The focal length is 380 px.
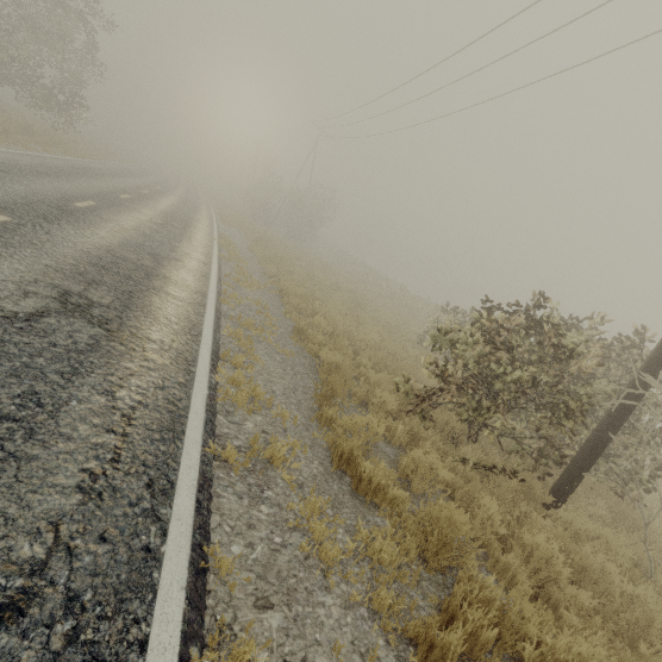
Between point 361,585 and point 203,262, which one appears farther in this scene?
point 203,262

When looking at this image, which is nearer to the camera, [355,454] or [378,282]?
[355,454]

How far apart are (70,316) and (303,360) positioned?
4111 millimetres

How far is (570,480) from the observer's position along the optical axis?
6.21 m

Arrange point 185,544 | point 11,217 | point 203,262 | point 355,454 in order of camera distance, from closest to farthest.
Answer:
point 185,544 < point 355,454 < point 11,217 < point 203,262

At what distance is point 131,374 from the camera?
4.23 metres

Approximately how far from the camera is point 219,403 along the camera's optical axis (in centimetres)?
481

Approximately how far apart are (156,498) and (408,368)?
7249 millimetres

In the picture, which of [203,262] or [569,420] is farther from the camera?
[203,262]

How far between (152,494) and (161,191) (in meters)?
24.4

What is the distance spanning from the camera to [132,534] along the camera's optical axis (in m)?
2.60

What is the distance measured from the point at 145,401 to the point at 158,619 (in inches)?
83.8

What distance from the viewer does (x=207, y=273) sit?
10.2 m

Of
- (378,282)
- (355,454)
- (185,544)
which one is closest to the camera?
(185,544)

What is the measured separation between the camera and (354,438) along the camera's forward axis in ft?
15.5

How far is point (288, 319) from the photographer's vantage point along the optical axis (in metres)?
10.3

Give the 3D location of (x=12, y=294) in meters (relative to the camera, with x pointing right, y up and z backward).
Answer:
(-3.65, 0.43, -4.50)

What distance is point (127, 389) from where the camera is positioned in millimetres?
3951

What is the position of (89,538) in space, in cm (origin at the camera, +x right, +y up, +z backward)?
(-148, -127, -243)
